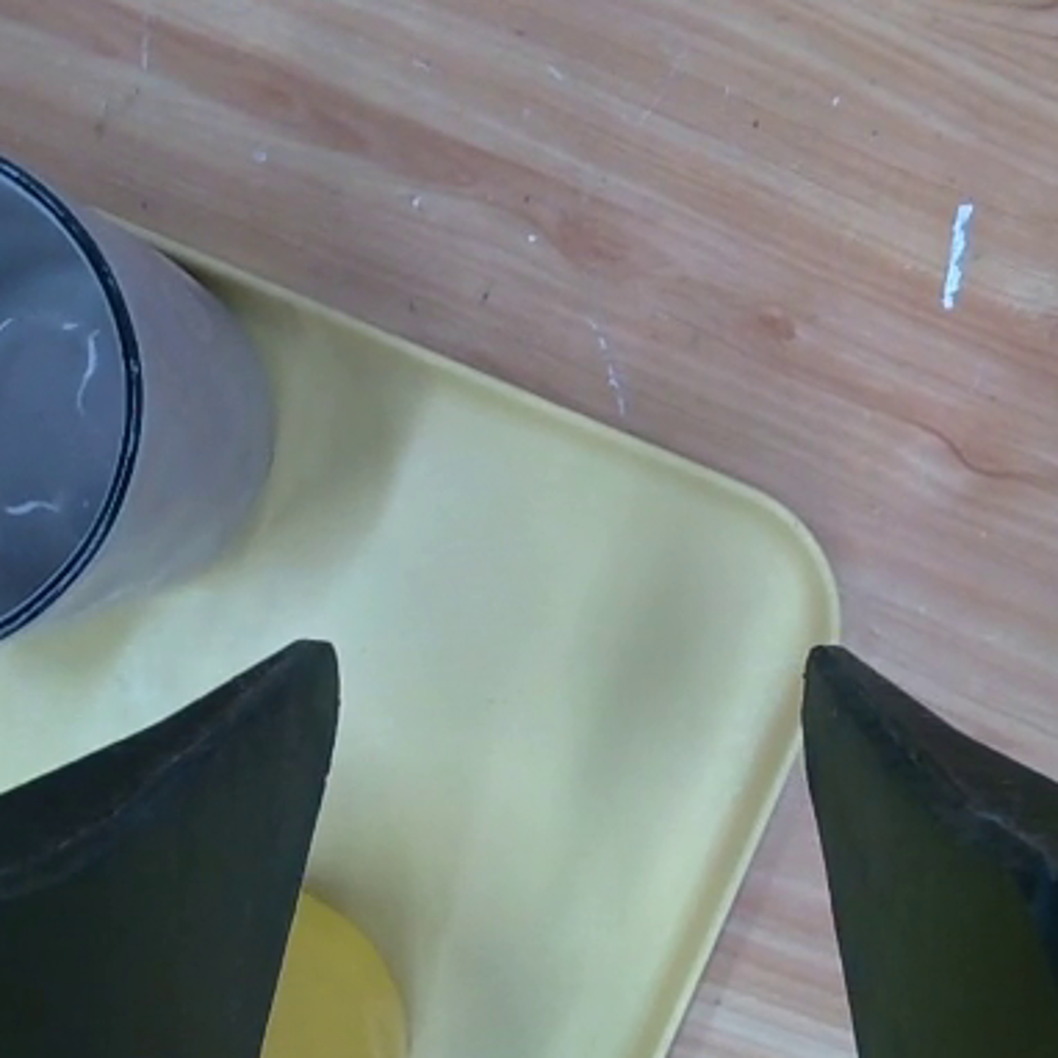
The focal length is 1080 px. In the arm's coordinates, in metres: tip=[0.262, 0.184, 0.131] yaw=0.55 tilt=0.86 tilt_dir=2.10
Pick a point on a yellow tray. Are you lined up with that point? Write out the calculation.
Yellow tray: pixel (569, 616)
Spot straight below the gripper: (574, 612)
Error right in the image ≈ -0.001 m
Error up in the image ≈ -0.001 m
Image right, in the arm's axes = (cos(yaw), sin(yaw)) = (cos(0.55), sin(0.55)) = (0.853, 0.523)
Image up, in the arm's axes = (-sin(yaw), cos(yaw)) = (-0.523, 0.853)
Move = error right × image right + error up × image up = -0.001 × (0.853, 0.523) + (-0.001) × (-0.523, 0.853) = (0.000, -0.001) m
Target = tip + move = (0.262, 0.184) + (0.000, -0.001) = (0.262, 0.183) m
Distance to move = √(0.000² + (-0.001)²) = 0.001 m
Lined up (within 0.02 m)? 0.001 < 0.02, so yes
